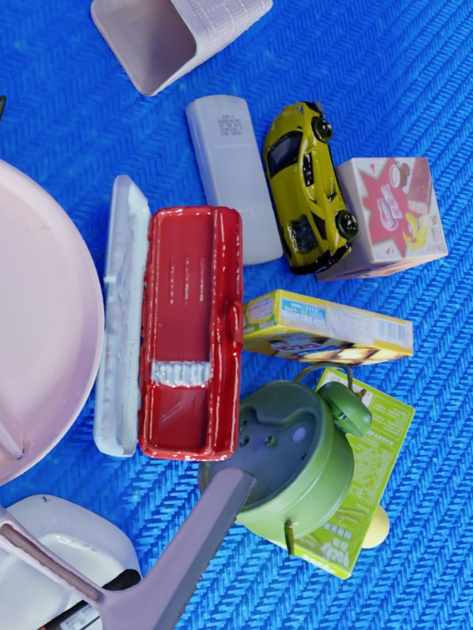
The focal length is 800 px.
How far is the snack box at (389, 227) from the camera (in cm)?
72.6
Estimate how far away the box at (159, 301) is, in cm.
58.8
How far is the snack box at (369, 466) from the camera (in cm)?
66.4
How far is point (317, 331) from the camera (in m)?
0.646
